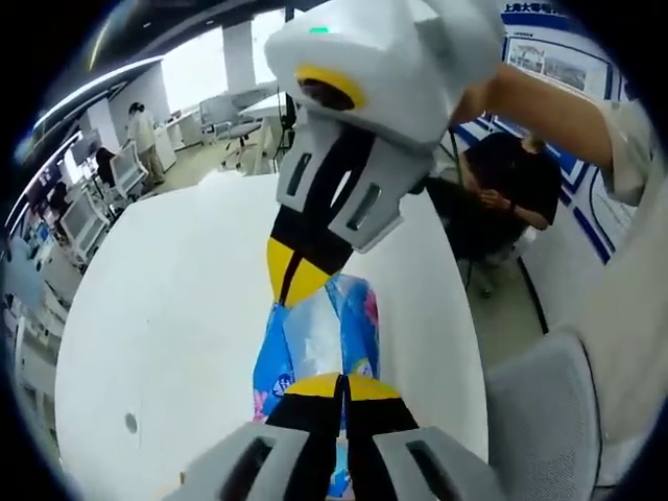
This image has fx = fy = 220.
range to the point at [185, 212]: 49.4 cm
deeper of the point at [405, 423] and the blue packet at [318, 336]: the blue packet at [318, 336]
distance camera to the point at [397, 125]: 6.9 cm
the point at [181, 273] z-depth: 36.9 cm
the point at [367, 160] distance to camera: 9.8 cm
viewer distance to the point at [199, 150]: 272.6 cm
the point at [201, 243] distance from lens: 41.8 cm
